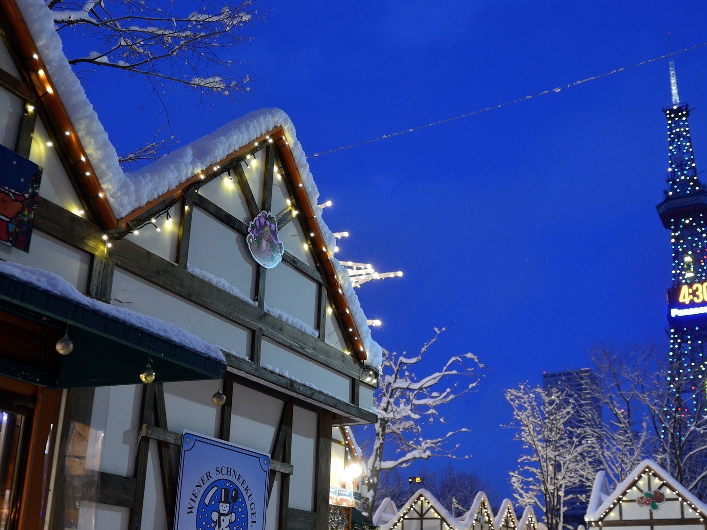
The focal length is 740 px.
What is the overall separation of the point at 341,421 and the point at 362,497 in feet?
40.9

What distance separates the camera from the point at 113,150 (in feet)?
23.5

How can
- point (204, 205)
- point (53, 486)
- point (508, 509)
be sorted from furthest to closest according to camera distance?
point (508, 509)
point (204, 205)
point (53, 486)

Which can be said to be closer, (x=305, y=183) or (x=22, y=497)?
(x=22, y=497)

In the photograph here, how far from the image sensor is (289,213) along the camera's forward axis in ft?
34.2

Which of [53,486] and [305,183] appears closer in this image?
[53,486]

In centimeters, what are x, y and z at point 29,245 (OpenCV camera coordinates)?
(-272, -17, 631)

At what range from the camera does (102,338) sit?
626 cm

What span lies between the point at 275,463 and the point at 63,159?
4.66 metres

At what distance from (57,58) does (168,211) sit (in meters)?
2.02

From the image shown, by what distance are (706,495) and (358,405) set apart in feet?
117

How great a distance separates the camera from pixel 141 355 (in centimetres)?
649

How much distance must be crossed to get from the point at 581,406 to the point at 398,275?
23.1m

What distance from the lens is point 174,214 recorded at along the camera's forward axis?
8243 millimetres

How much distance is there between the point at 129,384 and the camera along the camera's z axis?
7032 millimetres

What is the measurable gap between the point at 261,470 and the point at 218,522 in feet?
2.96

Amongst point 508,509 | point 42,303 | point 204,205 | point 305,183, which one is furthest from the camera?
point 508,509

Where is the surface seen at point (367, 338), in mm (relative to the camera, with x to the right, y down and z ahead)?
(218, 1150, 11446)

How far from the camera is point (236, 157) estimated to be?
923 centimetres

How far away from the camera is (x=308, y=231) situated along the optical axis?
35.4 ft

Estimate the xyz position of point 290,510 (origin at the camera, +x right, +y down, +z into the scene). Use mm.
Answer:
(-830, 3229, 9706)

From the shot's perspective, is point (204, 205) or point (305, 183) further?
point (305, 183)

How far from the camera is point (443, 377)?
26282 millimetres
